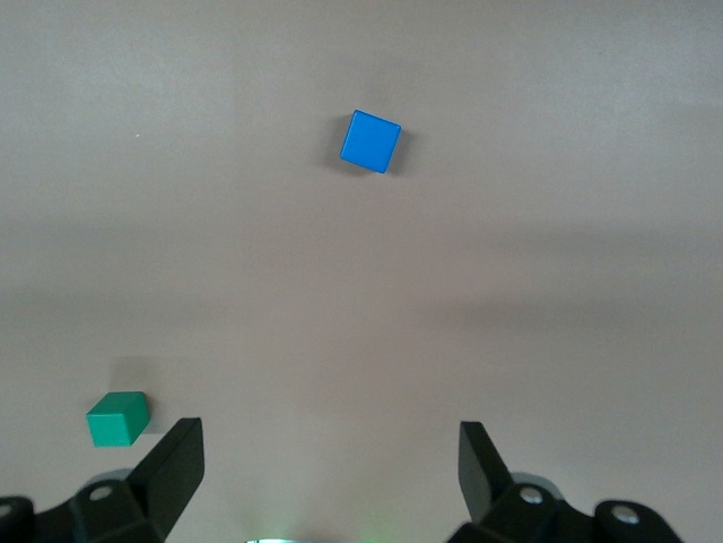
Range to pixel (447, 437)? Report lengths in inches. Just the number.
24
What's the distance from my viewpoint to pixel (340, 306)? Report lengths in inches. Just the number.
21
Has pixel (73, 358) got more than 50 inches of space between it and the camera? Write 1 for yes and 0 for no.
0
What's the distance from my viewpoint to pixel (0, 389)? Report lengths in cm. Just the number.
58
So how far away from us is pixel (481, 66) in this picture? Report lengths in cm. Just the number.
46
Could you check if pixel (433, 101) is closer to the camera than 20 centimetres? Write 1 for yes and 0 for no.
0
